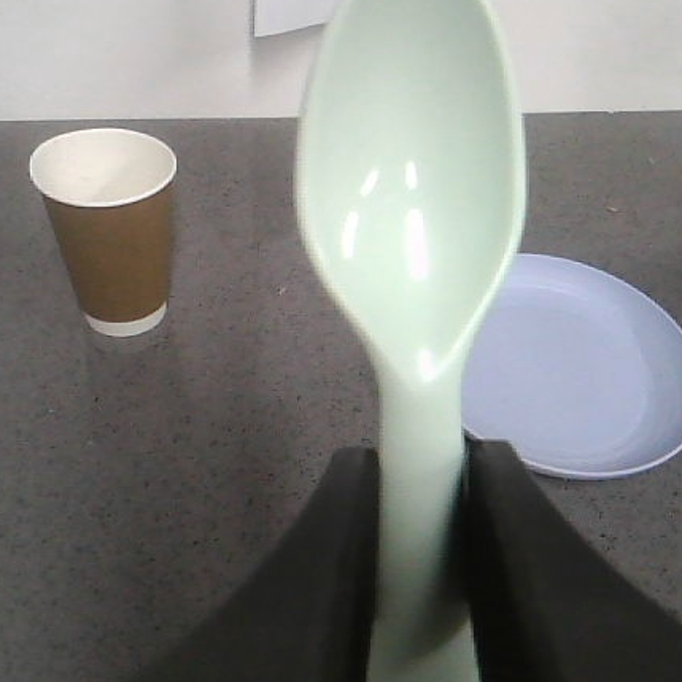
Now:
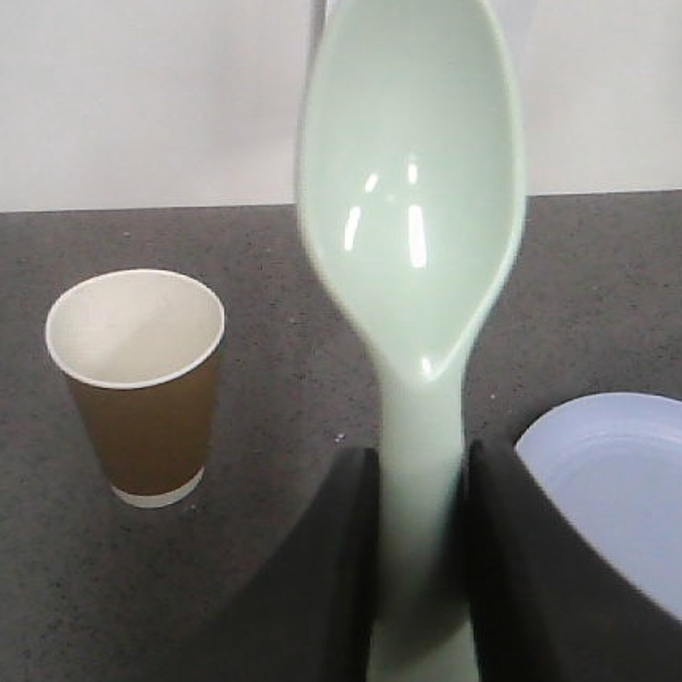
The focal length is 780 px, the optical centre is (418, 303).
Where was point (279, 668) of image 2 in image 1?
on the gripper
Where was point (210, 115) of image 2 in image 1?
[169, 31]
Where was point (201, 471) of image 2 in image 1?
[163, 308]
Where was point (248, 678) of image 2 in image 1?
on the gripper
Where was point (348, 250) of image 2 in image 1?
moved
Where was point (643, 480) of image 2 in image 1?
[537, 322]
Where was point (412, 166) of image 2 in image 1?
moved
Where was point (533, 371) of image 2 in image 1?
hidden
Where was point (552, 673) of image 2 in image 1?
on the gripper
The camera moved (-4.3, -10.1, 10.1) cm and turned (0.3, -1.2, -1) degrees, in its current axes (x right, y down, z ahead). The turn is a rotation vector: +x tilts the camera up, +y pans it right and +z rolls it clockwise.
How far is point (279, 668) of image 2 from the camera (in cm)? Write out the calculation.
Same point in image 1: it moves with the camera, so can't triangulate
Depth by eye ~ 6.5 cm
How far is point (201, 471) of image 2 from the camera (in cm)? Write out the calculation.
Same point in image 1: (163, 308)
Lens distortion: small
With the camera's turn undone = (163, 308) rotated by (-0.3, 1.2, 1) degrees = (181, 308)
Disparity in y = 308 - 471 = -163 px
Pixels from centre = 308 - 303 = 5 px
Depth = (focal length * move down - pixels from centre * move ahead) / disparity = (780 * (-10.1) - 5 * 10.1) / (-163) = (-7878 - 50.5) / (-163) = -7928.5 / (-163) = 48.6 cm
